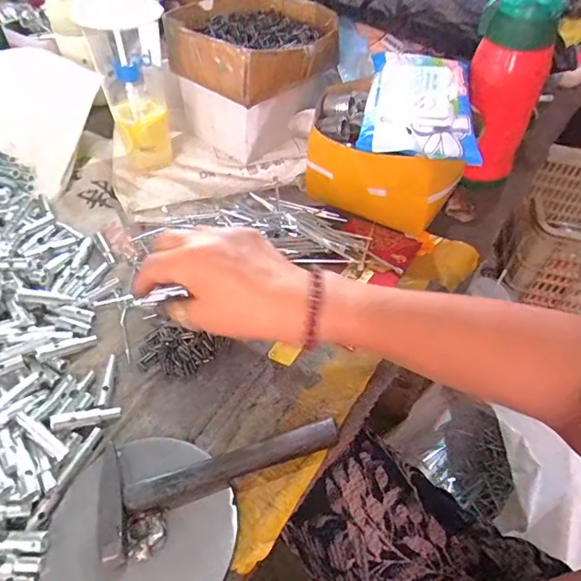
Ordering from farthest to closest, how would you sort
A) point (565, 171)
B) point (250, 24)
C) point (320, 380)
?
1. point (565, 171)
2. point (250, 24)
3. point (320, 380)

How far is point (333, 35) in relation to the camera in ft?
1.718

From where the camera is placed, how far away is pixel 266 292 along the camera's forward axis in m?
0.310

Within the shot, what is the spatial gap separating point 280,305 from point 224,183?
0.300 metres

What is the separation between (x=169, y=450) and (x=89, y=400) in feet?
0.274

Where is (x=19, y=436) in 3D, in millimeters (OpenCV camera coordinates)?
(-202, 109, 334)

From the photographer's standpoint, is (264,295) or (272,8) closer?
(264,295)

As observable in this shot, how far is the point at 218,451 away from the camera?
34.7cm

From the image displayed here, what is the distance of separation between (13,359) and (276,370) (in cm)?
21.9

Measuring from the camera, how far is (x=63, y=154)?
1.870 feet

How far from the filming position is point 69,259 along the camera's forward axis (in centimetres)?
46.7

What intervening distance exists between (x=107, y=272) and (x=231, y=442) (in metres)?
0.231

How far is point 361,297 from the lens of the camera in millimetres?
318

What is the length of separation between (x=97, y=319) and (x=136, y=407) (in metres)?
0.107

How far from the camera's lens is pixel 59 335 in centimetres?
40.8

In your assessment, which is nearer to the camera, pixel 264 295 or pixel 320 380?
pixel 264 295

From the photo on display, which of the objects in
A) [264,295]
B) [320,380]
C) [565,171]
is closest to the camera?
[264,295]

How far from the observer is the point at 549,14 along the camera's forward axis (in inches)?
16.21

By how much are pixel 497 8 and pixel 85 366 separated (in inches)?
20.26

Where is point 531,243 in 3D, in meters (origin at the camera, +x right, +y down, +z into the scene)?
(0.561, -0.109, 1.038)

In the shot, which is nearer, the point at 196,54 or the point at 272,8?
the point at 196,54

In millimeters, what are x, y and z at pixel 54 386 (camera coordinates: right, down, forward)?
(-199, 81, 377)

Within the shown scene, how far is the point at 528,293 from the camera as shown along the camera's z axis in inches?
44.82
